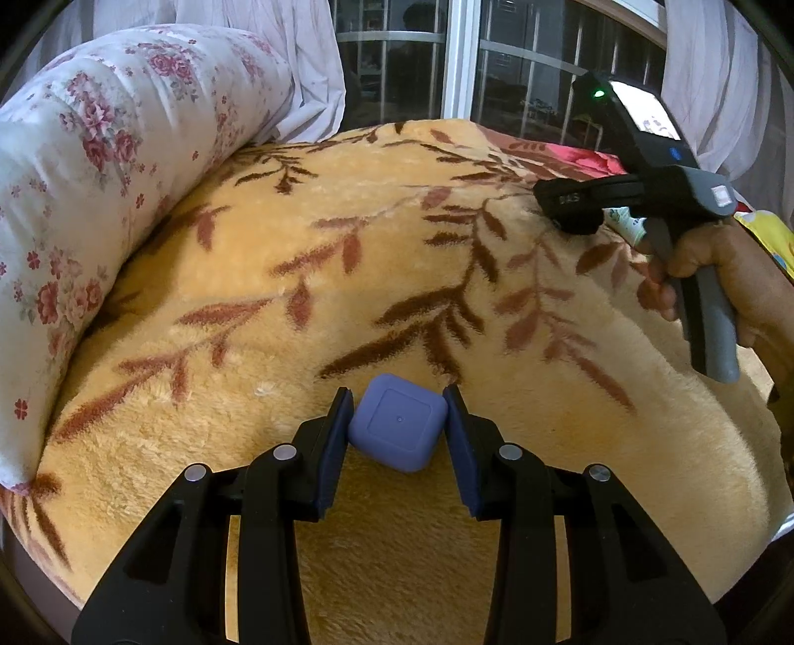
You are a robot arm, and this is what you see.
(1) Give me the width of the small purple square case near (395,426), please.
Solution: 3 centimeters
